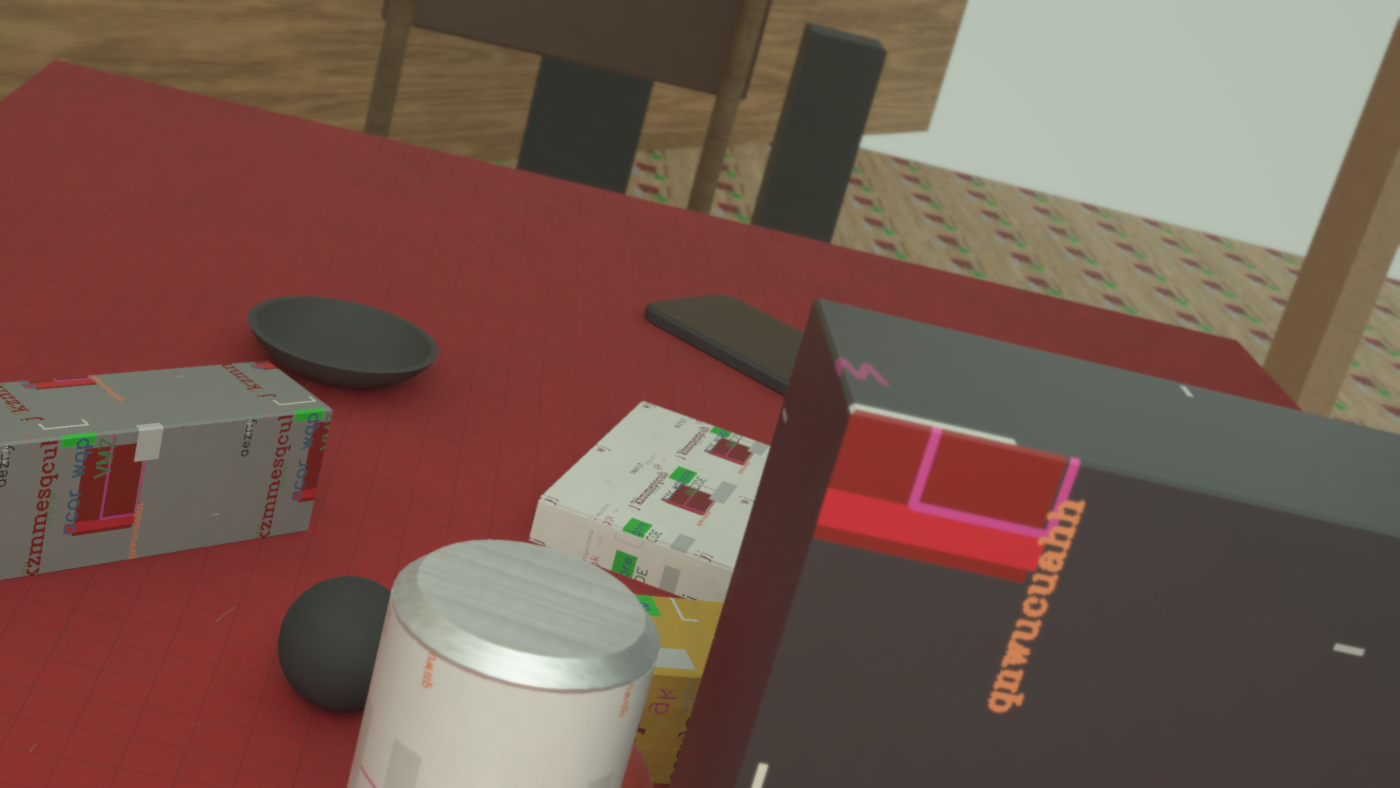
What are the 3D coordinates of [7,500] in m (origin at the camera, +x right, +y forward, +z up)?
(-0.206, 0.562, -0.032)

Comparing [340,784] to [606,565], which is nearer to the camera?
[340,784]

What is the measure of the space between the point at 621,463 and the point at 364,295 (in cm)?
21.0

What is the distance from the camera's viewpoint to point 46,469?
22.31 inches

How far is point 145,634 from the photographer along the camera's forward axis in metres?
0.57

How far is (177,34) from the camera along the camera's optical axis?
3268 mm

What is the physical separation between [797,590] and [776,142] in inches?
111.58

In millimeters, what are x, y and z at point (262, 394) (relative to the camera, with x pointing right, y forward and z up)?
(-147, 632, 0)

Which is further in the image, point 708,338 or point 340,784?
point 708,338

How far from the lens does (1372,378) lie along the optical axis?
170.11 inches

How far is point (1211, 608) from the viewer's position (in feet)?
1.11

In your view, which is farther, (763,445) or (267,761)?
(763,445)

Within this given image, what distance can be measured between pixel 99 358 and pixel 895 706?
0.49 m

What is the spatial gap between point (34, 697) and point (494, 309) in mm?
419

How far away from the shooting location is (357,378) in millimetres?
756

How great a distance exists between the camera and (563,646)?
34.9 cm

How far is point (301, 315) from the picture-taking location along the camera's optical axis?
0.81m
